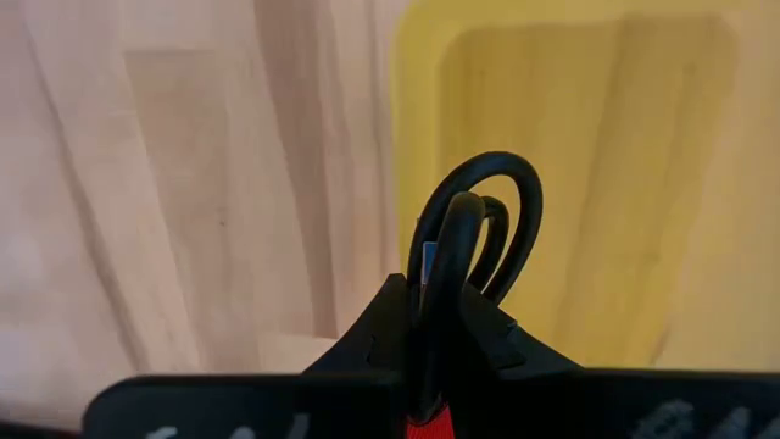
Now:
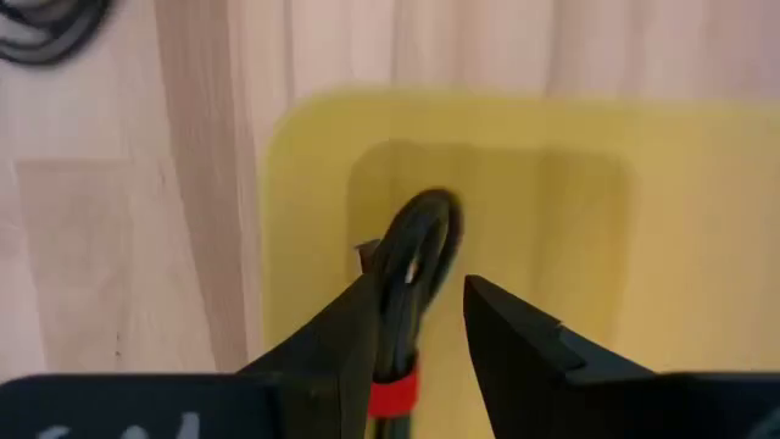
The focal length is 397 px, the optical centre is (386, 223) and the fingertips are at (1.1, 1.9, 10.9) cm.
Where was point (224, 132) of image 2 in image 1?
[306, 16]
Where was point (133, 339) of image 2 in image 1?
[234, 212]
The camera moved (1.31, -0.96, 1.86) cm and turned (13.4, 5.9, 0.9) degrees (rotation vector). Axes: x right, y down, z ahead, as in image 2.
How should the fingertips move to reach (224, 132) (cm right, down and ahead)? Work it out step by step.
Match in image 1: (306, 16)
Lens distortion: small
Without the rotation = (306, 16) rotated by (-13.4, -5.9, -0.9) degrees = (269, 121)
Disparity in x = 269 - 224 = 45 px
Pixels from centre = 269 - 386 = -117 px
Depth = (focal length × move right - pixels from centre × move ahead) / disparity = (397 × 1.31 - (-117) × 1.86) / 45 = (520.07 - (-217.62)) / 45 = 737.69 / 45 = 16.4 cm
Right of the camera = (x - centre x) × depth / focal length = (224 - 386) × 16.4 / 397 = -6.7 cm
Down from the camera = (y - centre y) × depth / focal length = (132 - 223) × 16.4 / 397 = -3.8 cm
From the fingertips = (right, down, depth) - fingertips = (-6.7, -3.8, 16.4) - (1.1, 1.9, 10.9) = (-7.8, -5.7, 5.5) cm
If I closed now, would that point be between the fingertips? no
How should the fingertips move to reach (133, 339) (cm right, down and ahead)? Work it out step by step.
Match in image 1: (234, 212)
Lens distortion: small
Without the rotation = (234, 212) rotated by (-13.4, -5.9, -0.9) degrees = (181, 311)
Disparity in x = 181 - 133 = 48 px
Pixels from centre = 181 - 386 = -205 px
Depth = (focal length × move right - pixels from centre × move ahead) / disparity = (397 × 1.31 - (-205) × 1.86) / 48 = (520.07 - (-381.3)) / 48 = 901.37 / 48 = 18.8 cm
Right of the camera ≈ -12.1 cm
Down from the camera ≈ 5.6 cm
From the fingertips = (right, down, depth) - fingertips = (-12.1, 5.6, 18.8) - (1.1, 1.9, 10.9) = (-13.2, 3.7, 7.9) cm
If I closed now, would that point be between the fingertips? no
